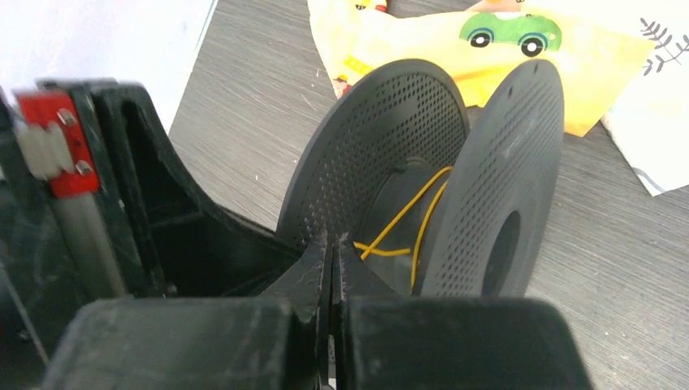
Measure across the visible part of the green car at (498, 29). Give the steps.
True size ≈ 8.7 cm
Edges: (464, 24), (561, 40)
Size in the image = √((561 − 464)² + (40 − 24)²) = 98 px
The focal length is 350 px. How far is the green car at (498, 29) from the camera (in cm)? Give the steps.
Depth = focal length × true size ÷ size in the image = 350 × 8.7 ÷ 98 = 31.1 cm
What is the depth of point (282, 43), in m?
0.490
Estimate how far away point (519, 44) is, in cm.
31.7
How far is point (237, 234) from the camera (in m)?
0.118
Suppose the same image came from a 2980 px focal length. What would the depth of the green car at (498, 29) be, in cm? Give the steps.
Depth = focal length × true size ÷ size in the image = 2980 × 8.7 ÷ 98 = 264.6 cm
